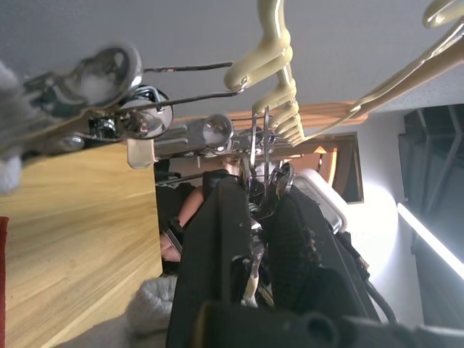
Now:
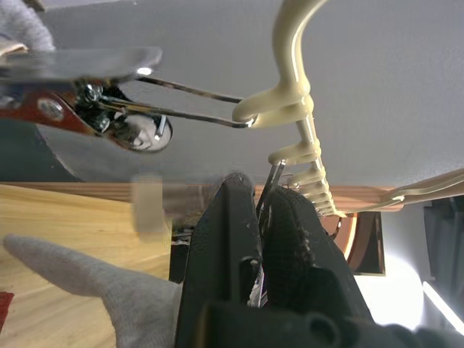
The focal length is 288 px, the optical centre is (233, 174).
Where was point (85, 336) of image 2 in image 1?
[85, 260]
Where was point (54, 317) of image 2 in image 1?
[52, 244]
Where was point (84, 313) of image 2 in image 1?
[81, 241]
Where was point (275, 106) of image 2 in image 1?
moved
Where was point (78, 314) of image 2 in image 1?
[75, 241]
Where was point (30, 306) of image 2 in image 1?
[28, 233]
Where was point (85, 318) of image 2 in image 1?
[82, 245]
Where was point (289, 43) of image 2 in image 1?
moved
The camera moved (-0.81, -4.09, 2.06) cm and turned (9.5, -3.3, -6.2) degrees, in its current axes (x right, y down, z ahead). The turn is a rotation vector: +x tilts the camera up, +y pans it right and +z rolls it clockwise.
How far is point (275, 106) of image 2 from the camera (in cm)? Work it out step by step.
Same point in image 1: it moved, so can't triangulate
Depth ≈ 8.3 cm
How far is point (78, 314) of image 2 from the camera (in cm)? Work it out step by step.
Same point in image 1: (75, 241)
Lens distortion: small
Corrected for the turn = (75, 241) rotated by (-9.5, 3.3, 6.2) degrees = (80, 273)
Shift in y = 273 − 314 = -41 px
Pixels from centre = 273 − 174 = 99 px
Depth = (focal length × move down − pixels from centre × move ahead) ÷ shift = (288 × (-4.09) − 99 × 2.06) ÷ (-41) = (-1177.92 − 203.94) ÷ (-41) = -1381.86 ÷ (-41) = 33.7 cm
